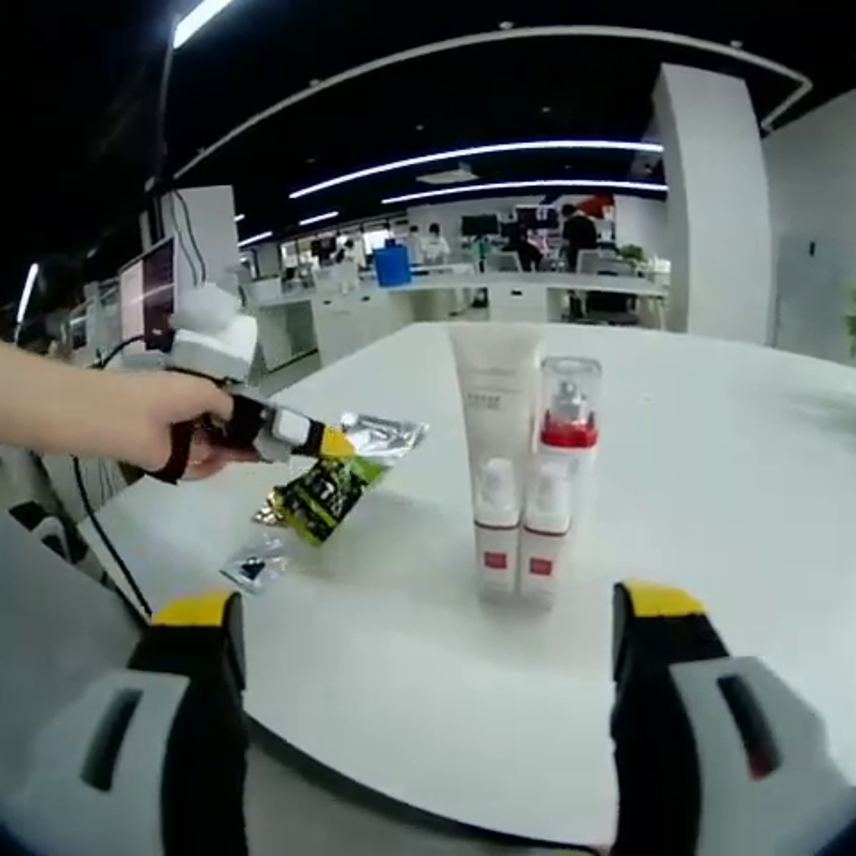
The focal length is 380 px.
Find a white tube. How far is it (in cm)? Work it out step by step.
Location: (494, 355)
Endpoints: (463, 406), (536, 396)
Span in the image = sqrt((536 - 463)**2 + (406 - 396)**2) = 74 px
True span ~ 4.8 cm
Distance = focal length * true span / span in the image = 380 * 4.8 / 74 = 24.6 cm
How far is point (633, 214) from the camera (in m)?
4.361
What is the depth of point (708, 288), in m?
1.892
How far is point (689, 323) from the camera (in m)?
2.065
